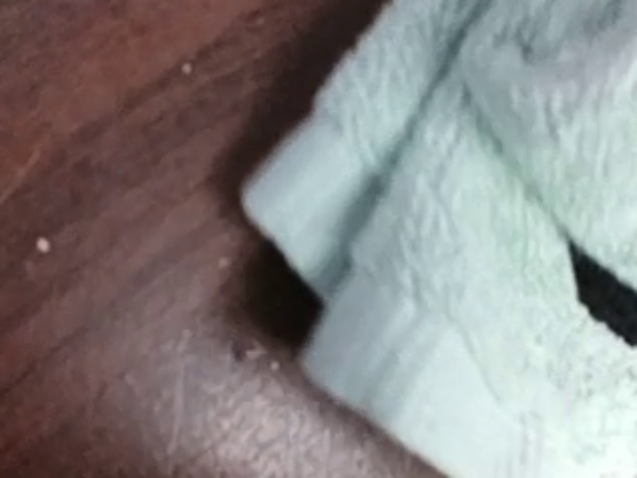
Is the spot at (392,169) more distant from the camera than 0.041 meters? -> yes
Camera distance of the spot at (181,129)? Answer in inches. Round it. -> roughly 3 inches
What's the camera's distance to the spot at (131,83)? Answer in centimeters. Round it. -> roughly 8 centimeters
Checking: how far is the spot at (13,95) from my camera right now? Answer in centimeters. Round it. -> roughly 7 centimeters
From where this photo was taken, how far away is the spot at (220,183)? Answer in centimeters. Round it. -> roughly 8 centimeters
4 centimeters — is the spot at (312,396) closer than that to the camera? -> no
